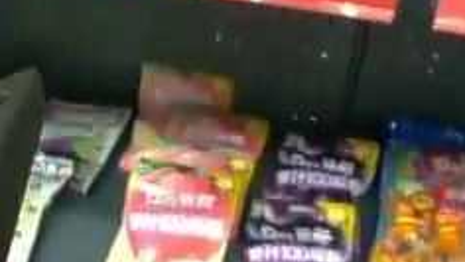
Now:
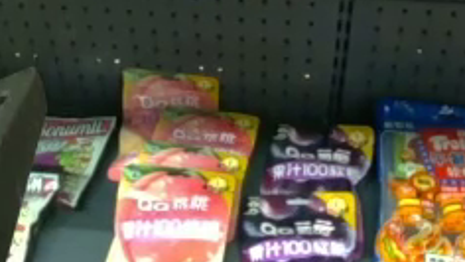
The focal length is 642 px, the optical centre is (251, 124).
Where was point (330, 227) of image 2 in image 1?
[328, 236]
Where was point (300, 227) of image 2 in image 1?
[300, 233]
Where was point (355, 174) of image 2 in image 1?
[357, 187]
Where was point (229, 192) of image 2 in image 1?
[234, 193]
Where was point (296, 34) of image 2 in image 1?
[313, 46]
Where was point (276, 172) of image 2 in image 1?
[281, 177]
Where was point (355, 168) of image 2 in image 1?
[357, 181]
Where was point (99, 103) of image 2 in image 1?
[116, 93]
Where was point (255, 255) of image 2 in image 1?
[254, 256]
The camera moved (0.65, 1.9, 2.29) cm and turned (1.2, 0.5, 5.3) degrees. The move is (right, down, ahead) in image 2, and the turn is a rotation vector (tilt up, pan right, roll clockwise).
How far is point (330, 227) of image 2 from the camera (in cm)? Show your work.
Same point in image 1: (328, 236)
Lens distortion: small
Without the rotation = (328, 236) rotated by (-1.2, -0.5, -5.3) degrees = (333, 242)
Parallax in y = 242 - 227 = 15 px
Pixels from centre = 242 - 124 = 118 px
Depth = (focal length · move down - pixels from centre · move ahead) / parallax = (642 · 1.9 - 118 · 2.29) / 15 = (1219.8 - 270.22) / 15 = 949.58 / 15 = 63.3 cm
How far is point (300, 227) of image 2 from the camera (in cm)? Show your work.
Same point in image 1: (300, 233)
Lens distortion: small
Without the rotation = (300, 233) rotated by (-1.2, -0.5, -5.3) degrees = (305, 242)
Parallax in y = 242 - 227 = 15 px
Pixels from centre = 242 - 124 = 118 px
Depth = (focal length · move down - pixels from centre · move ahead) / parallax = (642 · 1.9 - 118 · 2.29) / 15 = (1219.8 - 270.22) / 15 = 949.58 / 15 = 63.3 cm
